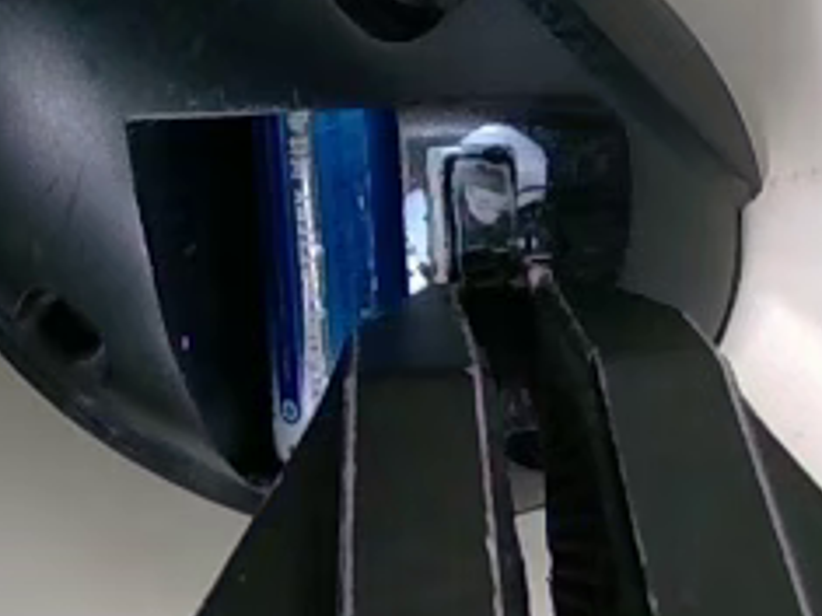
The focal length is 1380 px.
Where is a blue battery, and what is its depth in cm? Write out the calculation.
Location: (330, 162)
Endpoints: (269, 285), (402, 278)
Span in the image = √((402 − 269)² + (285 − 278)²) = 133 px
Actual span ≈ 1.1 cm
Depth = focal length × actual span / span in the image = 1380 × 1.1 / 133 = 11.4 cm
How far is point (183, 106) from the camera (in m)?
0.097
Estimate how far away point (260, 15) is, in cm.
9.6
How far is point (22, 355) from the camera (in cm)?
11.2
